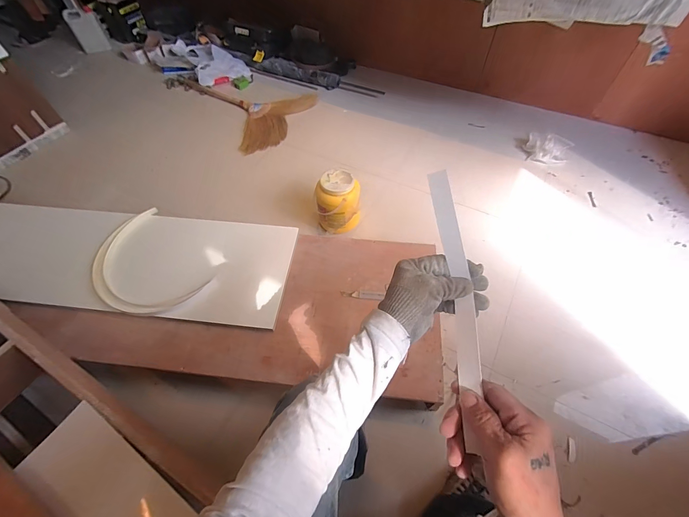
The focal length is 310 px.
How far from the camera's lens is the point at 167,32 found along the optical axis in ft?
6.91

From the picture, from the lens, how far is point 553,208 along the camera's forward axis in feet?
4.21

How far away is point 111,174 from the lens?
5.874ft

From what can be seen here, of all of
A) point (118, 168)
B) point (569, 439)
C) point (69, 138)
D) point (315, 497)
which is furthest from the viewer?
point (118, 168)

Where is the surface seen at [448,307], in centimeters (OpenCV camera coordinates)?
(13.3, 6.2, 39.6)

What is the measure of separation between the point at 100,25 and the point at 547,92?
8.737 ft

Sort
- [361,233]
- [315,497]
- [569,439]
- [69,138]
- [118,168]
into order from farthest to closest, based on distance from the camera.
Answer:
1. [118,168]
2. [69,138]
3. [361,233]
4. [569,439]
5. [315,497]

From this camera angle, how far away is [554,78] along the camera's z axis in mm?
1445

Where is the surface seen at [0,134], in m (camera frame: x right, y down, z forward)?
(-1.529, -0.551, 1.379)

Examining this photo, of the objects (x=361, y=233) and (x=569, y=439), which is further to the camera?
(x=361, y=233)

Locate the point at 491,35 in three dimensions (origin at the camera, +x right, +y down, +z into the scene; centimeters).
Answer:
(69.2, -104.6, 145.9)

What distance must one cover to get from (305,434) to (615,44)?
179.6 cm

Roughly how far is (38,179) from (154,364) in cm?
143.4

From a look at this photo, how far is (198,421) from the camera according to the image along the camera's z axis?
83.6 cm

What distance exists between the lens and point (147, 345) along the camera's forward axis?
33.88 inches

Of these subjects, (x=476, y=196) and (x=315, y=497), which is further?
(x=476, y=196)

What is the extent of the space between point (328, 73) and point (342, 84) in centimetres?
9.4

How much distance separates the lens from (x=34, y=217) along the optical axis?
1.12 m

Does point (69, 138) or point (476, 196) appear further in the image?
point (69, 138)

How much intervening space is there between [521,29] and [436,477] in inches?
68.98

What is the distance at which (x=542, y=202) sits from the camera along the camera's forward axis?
4.258 feet

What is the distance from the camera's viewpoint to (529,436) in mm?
257

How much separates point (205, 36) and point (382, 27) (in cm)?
108.5
